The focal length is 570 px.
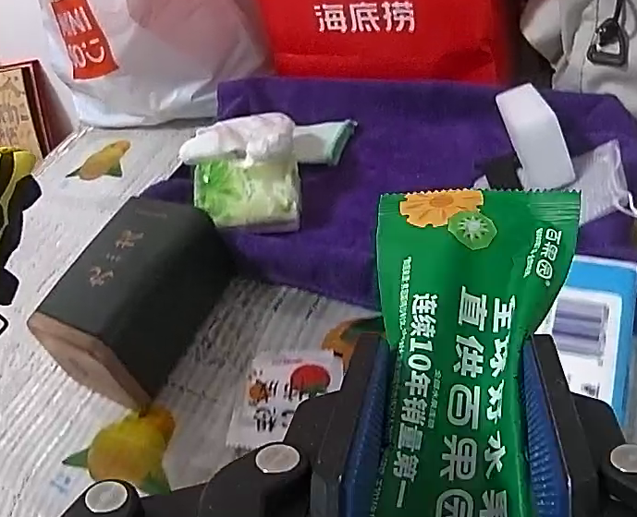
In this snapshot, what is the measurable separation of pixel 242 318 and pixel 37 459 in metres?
0.171

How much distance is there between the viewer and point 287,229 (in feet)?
1.333

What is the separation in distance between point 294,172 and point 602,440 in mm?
353

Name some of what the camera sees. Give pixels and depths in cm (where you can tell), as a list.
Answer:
- dark box (128, 298): 31.7 cm
- small sachet (280, 400)

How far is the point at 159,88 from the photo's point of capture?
0.537 metres

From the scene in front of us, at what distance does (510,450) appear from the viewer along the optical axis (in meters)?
0.099

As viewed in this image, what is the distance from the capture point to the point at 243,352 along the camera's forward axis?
0.352 m

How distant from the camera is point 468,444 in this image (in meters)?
0.102

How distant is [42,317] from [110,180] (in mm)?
246

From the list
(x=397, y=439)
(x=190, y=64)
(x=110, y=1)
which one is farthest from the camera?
(x=190, y=64)

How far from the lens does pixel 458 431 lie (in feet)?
0.342

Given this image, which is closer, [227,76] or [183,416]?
[183,416]

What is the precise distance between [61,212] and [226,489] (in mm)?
512

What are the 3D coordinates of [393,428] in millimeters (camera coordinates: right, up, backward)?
(13, -33, -106)

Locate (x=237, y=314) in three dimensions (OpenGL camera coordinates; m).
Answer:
(-0.054, -0.037, -0.374)

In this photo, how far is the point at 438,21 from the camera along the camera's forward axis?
0.433 meters

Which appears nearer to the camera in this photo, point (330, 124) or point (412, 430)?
point (412, 430)

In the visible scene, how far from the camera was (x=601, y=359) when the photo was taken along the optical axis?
21.9 cm
